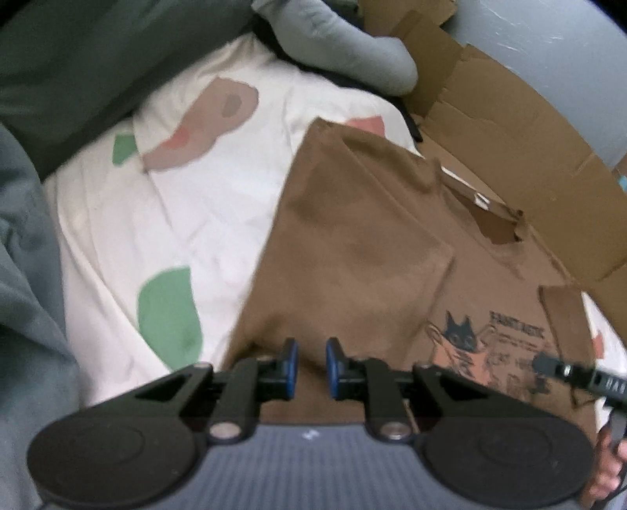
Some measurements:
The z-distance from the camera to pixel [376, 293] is 23.1 centimetres.
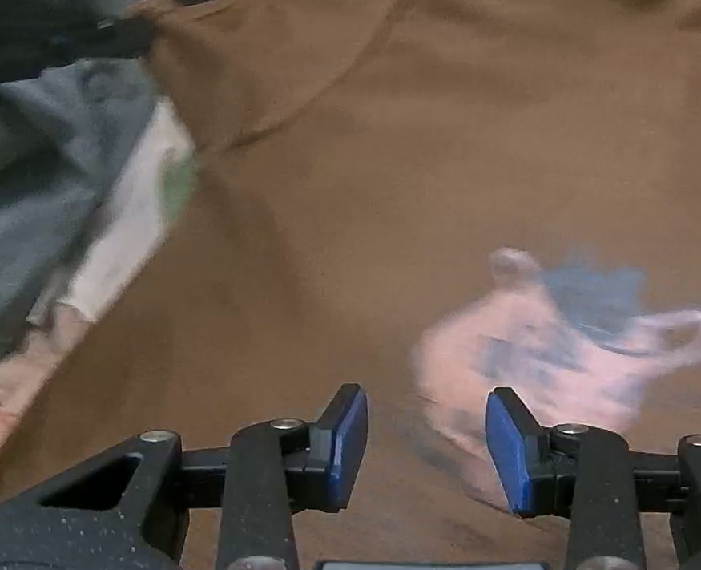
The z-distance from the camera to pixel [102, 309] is 35.8 centimetres.
